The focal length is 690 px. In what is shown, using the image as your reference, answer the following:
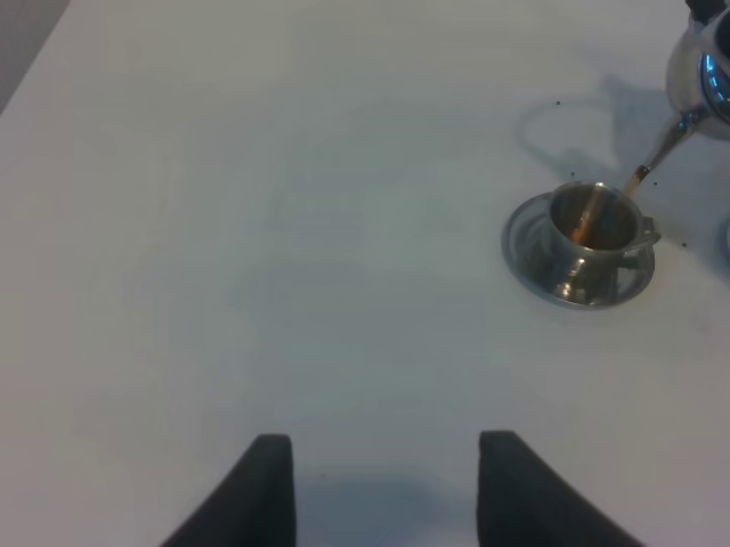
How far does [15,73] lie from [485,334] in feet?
1.281

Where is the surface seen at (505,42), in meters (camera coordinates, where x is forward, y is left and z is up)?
(0.564, -0.109, 0.191)

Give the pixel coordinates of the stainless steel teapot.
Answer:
[706, 71]

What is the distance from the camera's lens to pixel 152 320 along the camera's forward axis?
0.395 meters

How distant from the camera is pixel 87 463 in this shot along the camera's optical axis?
0.345m

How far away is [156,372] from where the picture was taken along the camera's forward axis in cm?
37.6

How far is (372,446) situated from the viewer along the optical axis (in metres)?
0.355

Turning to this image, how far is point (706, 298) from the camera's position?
420mm

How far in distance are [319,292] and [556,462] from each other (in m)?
0.161

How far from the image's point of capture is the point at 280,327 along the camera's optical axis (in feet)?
1.296

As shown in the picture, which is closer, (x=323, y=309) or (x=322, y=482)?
(x=322, y=482)

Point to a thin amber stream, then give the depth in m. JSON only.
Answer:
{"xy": [635, 181], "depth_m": 0.460}

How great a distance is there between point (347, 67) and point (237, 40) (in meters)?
0.091

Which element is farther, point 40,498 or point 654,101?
point 654,101

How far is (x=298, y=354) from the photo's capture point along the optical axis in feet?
1.265

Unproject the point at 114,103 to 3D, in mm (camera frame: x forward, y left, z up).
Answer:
(499, 183, 125)

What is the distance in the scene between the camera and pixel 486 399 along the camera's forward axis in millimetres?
373

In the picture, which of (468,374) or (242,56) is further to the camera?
(242,56)

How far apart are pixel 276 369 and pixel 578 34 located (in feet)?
1.272
